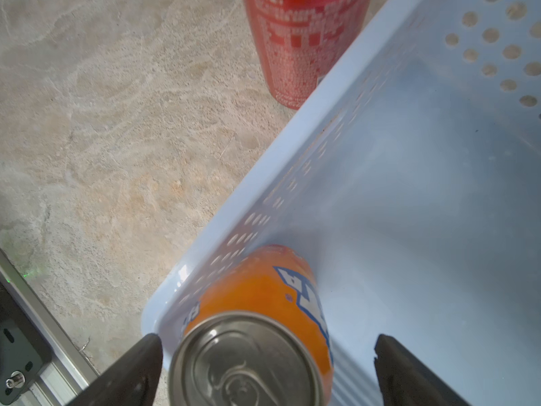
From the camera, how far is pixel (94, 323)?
Around 21.8 centimetres.
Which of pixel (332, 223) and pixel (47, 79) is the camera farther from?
Pixel (47, 79).
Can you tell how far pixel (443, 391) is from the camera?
Around 6.2 centimetres.
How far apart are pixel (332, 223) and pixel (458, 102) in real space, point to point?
Around 12.2 centimetres.
